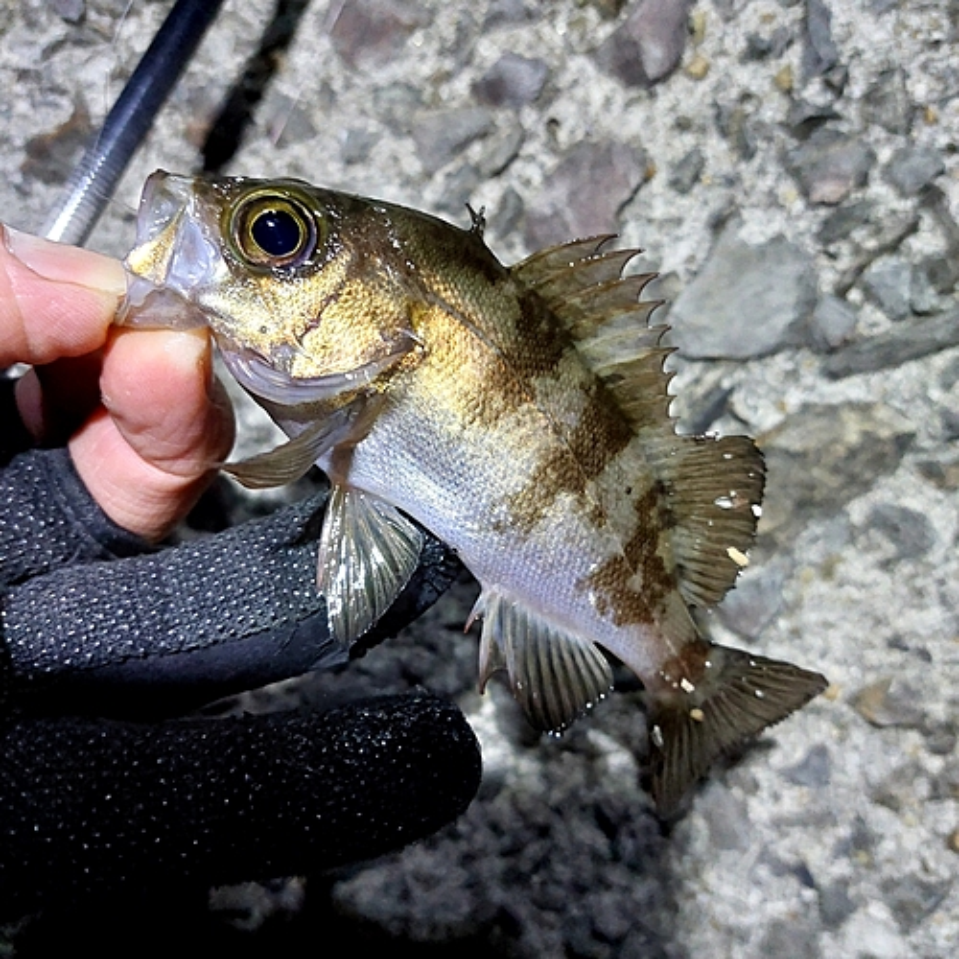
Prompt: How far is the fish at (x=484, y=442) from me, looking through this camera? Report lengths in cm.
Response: I'd say 23 cm.

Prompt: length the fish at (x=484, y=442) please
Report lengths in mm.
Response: It's about 128 mm long.

